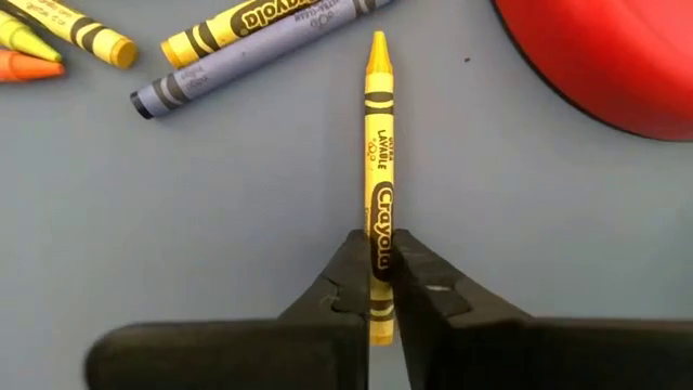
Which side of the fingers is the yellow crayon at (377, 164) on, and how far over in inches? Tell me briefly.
Looks like 0.1 inches to the left.
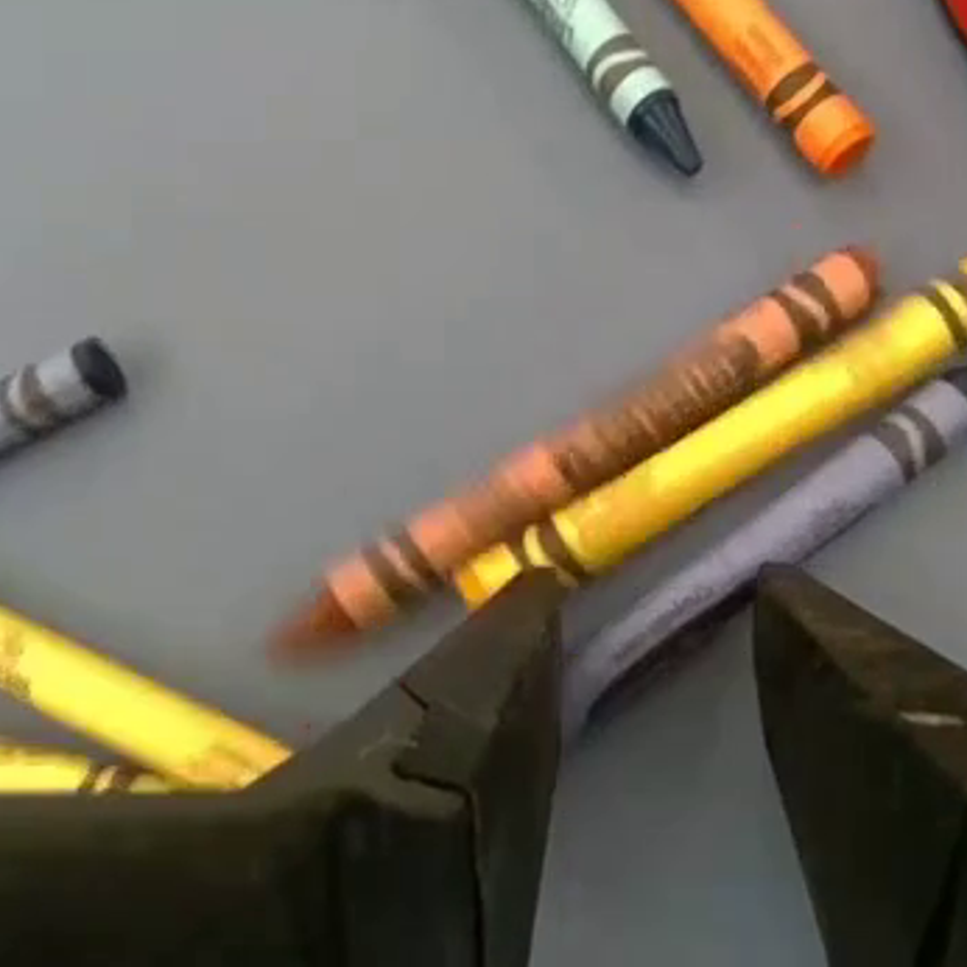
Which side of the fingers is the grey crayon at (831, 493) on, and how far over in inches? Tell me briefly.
Looks like 0.8 inches to the right.
